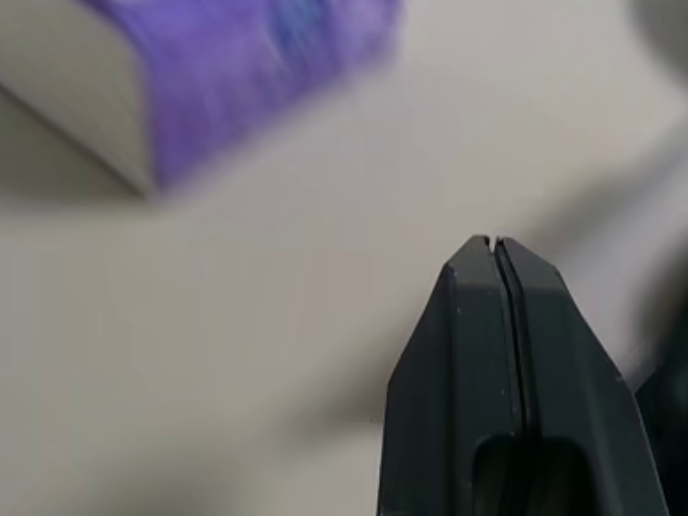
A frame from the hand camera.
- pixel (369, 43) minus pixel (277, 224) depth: 0.042 m
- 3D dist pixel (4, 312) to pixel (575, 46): 0.240 m
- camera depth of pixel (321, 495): 0.169 m
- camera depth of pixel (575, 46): 0.296 m
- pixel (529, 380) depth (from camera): 0.084 m
